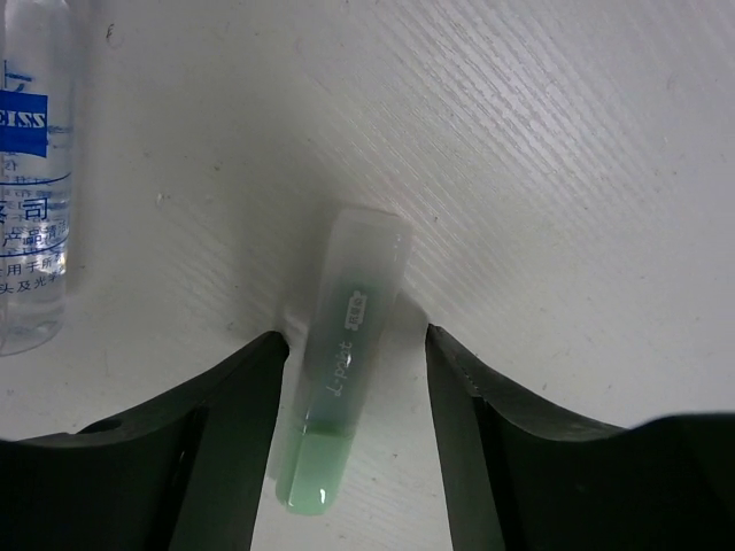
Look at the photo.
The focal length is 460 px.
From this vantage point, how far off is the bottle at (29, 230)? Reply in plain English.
From the viewpoint of this photo, the bottle at (29, 230) is 10.5 centimeters away.
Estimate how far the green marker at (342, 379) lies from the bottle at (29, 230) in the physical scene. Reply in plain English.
Straight-line distance, the bottle at (29, 230) to the green marker at (342, 379): 9.4 centimeters.
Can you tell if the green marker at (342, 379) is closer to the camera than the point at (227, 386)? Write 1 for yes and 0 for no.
0
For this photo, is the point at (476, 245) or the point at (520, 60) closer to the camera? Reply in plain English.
Depth-wise, of the point at (476, 245) and the point at (520, 60), the nearer is the point at (520, 60).
